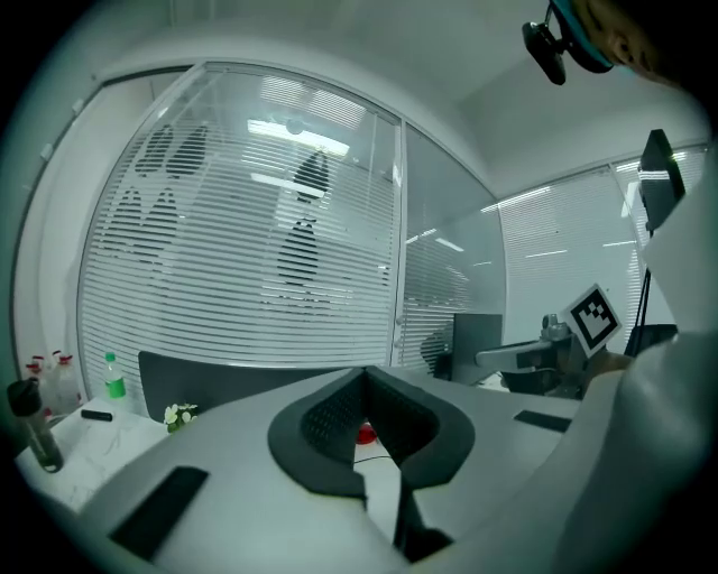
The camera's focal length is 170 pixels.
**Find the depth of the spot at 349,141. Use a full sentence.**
Along the camera's viewing axis, the spot at 349,141 is 25 inches out.

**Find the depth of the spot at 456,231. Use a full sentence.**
Along the camera's viewing axis, the spot at 456,231 is 36 inches out.

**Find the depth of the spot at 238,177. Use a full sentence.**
Along the camera's viewing axis, the spot at 238,177 is 18 inches out.

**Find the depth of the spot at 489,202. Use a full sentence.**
Along the camera's viewing axis, the spot at 489,202 is 49 inches out.

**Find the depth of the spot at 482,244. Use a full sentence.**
Along the camera's viewing axis, the spot at 482,244 is 43 inches out.

